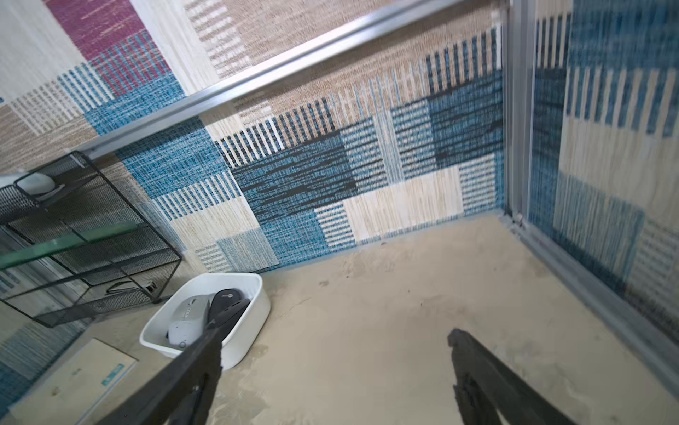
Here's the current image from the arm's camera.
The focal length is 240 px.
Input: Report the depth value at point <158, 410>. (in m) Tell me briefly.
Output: The estimated depth of point <158, 410> from the camera is 0.064 m.
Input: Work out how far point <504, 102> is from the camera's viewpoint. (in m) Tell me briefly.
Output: Measured from the camera, point <504, 102> is 0.442 m away.
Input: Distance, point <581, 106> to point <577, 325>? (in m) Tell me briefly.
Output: Straight-line distance, point <581, 106> to point <577, 325>: 0.270 m.
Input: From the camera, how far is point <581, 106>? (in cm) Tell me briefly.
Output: In this image, the depth of point <581, 106> is roughly 32.4 cm.
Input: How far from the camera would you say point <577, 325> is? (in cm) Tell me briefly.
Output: The estimated depth of point <577, 325> from the camera is 29.9 cm.
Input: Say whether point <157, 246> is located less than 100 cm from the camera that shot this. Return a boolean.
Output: true
